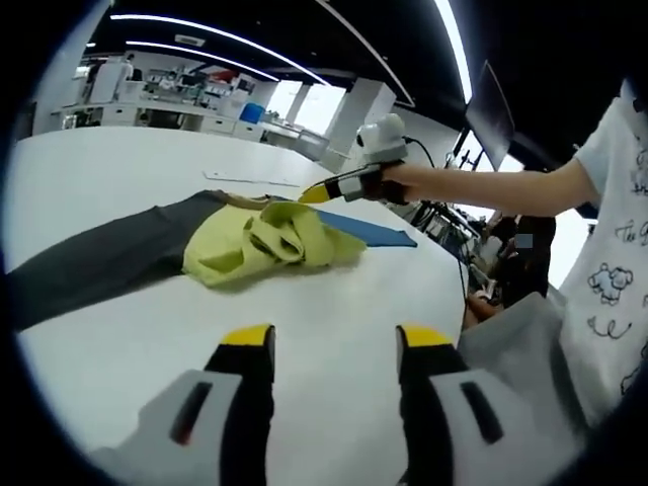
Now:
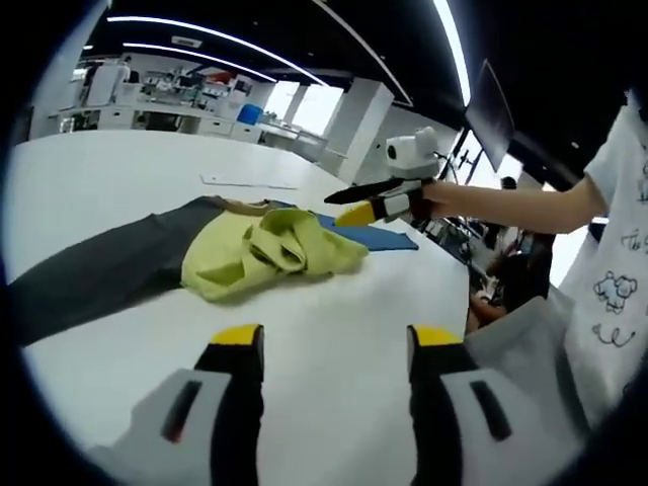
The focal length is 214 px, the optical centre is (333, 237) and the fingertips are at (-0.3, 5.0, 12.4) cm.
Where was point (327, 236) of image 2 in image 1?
[325, 230]
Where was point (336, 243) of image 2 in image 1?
[334, 237]
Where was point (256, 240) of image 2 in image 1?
[256, 230]
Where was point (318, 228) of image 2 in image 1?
[317, 222]
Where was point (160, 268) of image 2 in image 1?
[162, 256]
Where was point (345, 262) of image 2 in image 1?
[343, 256]
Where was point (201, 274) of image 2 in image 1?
[203, 262]
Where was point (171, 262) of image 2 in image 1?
[173, 250]
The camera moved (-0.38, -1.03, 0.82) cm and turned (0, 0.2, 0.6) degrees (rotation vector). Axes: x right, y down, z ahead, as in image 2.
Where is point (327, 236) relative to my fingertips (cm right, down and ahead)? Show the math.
In image 1: (325, 230)
Lens distortion: small
With the camera's turn undone = (325, 230) rotated by (0, -0.2, -0.6) degrees = (324, 230)
Disparity in y = 230 - 236 = -6 px, too small to triangulate
Estimated depth ≈ 34.4 cm
Right of the camera = (x - centre x) × depth / focal length = (327 - 333) × 34.4 / 214 = -1.0 cm
Down from the camera = (y - centre y) × depth / focal length = (236 - 237) × 34.4 / 214 = -0.2 cm
Offset = (right, down, depth) - fingertips = (-1.0, -0.2, 34.4) - (-0.3, 5.0, 12.4) = (-0.7, -5.2, 22.0) cm
If I closed now, would that point be between the fingertips? no
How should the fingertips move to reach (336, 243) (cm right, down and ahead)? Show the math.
In image 1: (334, 237)
Lens distortion: small
With the camera's turn undone = (334, 237) rotated by (0, -0.2, -0.6) degrees = (333, 237)
Disparity in y = 237 - 243 = -6 px, too small to triangulate
Estimated depth ≈ 34.6 cm
Right of the camera = (x - centre x) × depth / focal length = (336 - 333) × 34.6 / 214 = 0.5 cm
Down from the camera = (y - centre y) × depth / focal length = (243 - 237) × 34.6 / 214 = 1.0 cm
Offset = (right, down, depth) - fingertips = (0.5, 1.0, 34.6) - (-0.3, 5.0, 12.4) = (0.8, -4.0, 22.2) cm
If I closed now, would that point be between the fingertips? no
